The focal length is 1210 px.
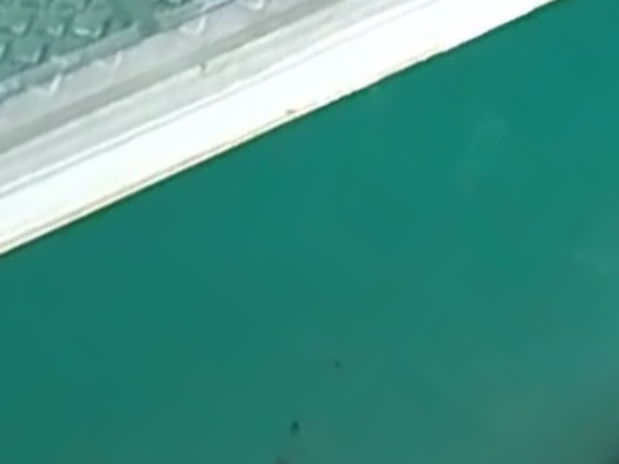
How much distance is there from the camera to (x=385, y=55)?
0.289 metres

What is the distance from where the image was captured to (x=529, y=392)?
242 mm

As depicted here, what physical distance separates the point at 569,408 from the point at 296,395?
0.055m

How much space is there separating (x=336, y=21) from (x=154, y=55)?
45 millimetres

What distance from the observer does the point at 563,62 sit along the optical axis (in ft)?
0.930

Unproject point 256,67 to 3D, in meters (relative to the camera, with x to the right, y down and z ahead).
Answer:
(-0.013, -0.040, 0.292)

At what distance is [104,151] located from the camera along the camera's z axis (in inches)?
11.16

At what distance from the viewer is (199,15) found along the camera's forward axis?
0.990ft

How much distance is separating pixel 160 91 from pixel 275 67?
0.028 m

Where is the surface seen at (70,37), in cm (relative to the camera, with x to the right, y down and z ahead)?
(-6.0, -4.9, 30.5)

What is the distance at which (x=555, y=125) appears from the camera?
0.898 feet

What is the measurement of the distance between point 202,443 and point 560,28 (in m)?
0.130

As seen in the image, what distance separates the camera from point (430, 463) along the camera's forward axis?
237 mm

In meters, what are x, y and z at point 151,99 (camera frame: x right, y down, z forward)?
(-0.038, -0.032, 0.291)

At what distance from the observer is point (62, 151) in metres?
0.285

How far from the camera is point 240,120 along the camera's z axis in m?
0.284

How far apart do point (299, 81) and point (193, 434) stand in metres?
0.089

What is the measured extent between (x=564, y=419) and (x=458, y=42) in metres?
0.098
